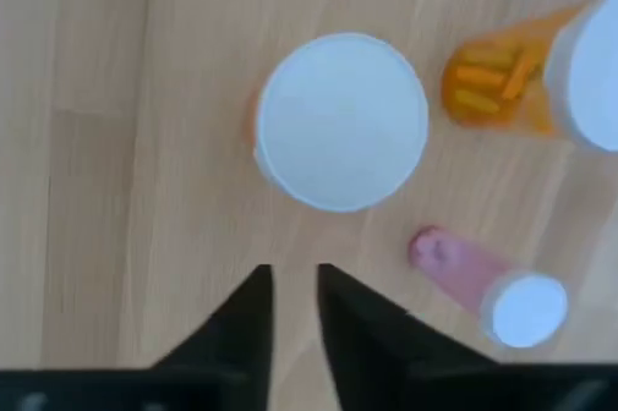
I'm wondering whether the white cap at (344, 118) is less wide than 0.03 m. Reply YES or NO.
NO.
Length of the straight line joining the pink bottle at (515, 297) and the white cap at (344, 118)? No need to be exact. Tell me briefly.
Around 0.08 m.
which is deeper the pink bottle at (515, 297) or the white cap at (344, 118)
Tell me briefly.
The pink bottle is the farther one.
